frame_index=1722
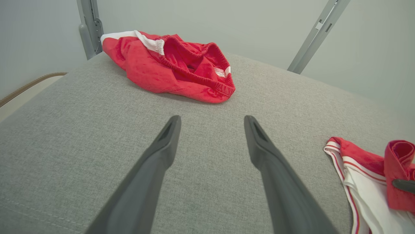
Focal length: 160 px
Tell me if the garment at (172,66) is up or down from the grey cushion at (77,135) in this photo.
Up.
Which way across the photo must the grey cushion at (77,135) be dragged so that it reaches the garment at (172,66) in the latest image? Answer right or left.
Right.
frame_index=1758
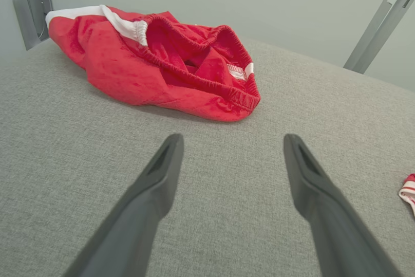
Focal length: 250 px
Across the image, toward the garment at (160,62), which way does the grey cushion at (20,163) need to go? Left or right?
Right.
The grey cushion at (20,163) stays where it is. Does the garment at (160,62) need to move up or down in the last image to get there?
Down.
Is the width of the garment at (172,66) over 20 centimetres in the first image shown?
No.
